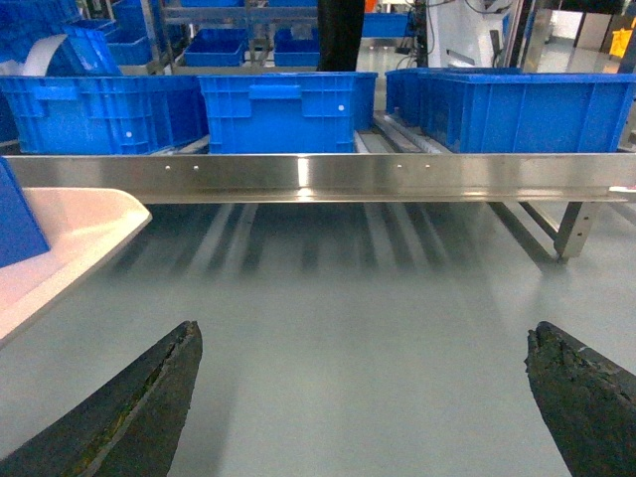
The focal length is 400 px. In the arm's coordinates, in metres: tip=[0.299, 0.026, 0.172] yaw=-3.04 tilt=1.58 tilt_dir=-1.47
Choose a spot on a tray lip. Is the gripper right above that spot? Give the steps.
Tray lip: pixel (70, 234)
Spot straight below the gripper: below the picture
Offset right in the picture ~ -0.231 m
Offset up in the picture ~ 0.220 m
Picture right, in the arm's axes = (cos(yaw), sin(yaw)) = (cos(-3.04), sin(-3.04)) = (-0.995, -0.101)
Picture up, in the arm's axes = (-sin(yaw), cos(yaw)) = (0.101, -0.995)
Move = offset right * picture right + offset up * picture up = -0.231 * (-0.995, -0.101) + 0.220 * (0.101, -0.995) = (0.252, -0.196) m
New position = tip + move = (0.299, 0.026) + (0.252, -0.196) = (0.551, -0.170) m
Distance to move = sqrt(0.252**2 + (-0.196)**2) = 0.319 m
Lined up (within 0.02 m)? 0.319 >= 0.02, so no
